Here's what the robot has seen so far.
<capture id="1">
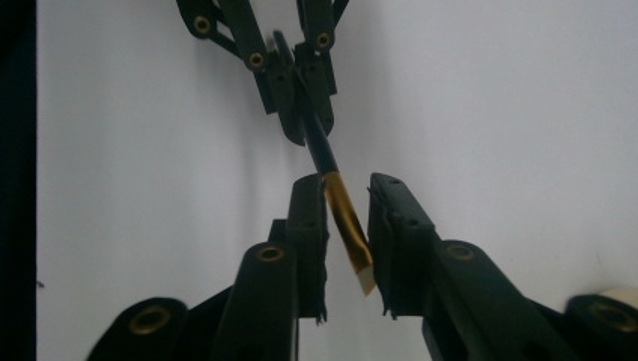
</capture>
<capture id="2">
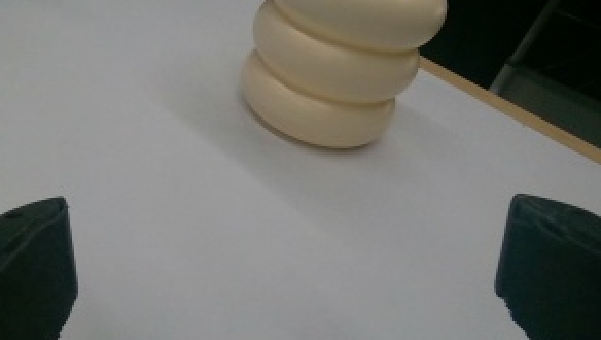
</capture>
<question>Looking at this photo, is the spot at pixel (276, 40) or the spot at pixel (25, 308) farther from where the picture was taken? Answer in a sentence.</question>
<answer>The spot at pixel (276, 40) is more distant.</answer>
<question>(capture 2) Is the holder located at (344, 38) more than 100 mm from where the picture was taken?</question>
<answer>Yes</answer>
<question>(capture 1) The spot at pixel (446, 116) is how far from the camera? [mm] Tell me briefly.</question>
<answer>203 mm.</answer>
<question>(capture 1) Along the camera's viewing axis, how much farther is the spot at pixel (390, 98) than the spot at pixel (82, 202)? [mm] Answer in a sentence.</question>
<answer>The spot at pixel (390, 98) is farther by 39 mm.</answer>
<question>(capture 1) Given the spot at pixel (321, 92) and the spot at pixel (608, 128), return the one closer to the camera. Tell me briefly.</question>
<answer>Going with the spot at pixel (321, 92).</answer>
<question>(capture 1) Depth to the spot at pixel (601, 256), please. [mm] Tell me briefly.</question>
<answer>Roughly 217 mm.</answer>
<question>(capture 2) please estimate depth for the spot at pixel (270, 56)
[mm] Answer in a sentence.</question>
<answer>Its depth is about 256 mm.</answer>
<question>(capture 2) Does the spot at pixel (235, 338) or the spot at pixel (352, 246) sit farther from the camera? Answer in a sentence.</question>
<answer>The spot at pixel (352, 246) is deeper.</answer>
